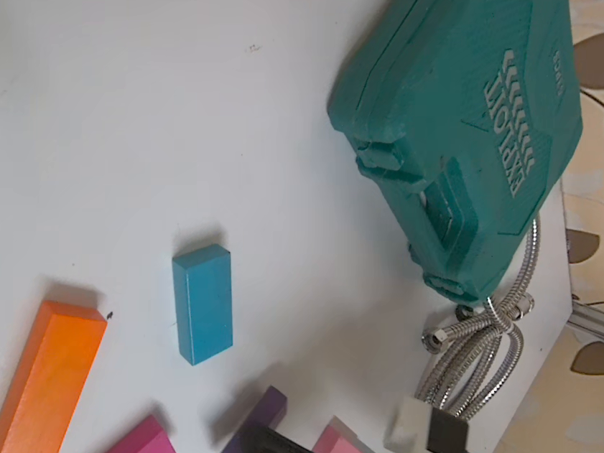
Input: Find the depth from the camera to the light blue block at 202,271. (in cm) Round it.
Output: approx. 26 cm
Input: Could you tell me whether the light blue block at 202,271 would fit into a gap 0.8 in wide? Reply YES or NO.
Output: NO
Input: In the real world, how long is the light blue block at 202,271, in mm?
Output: approx. 62 mm
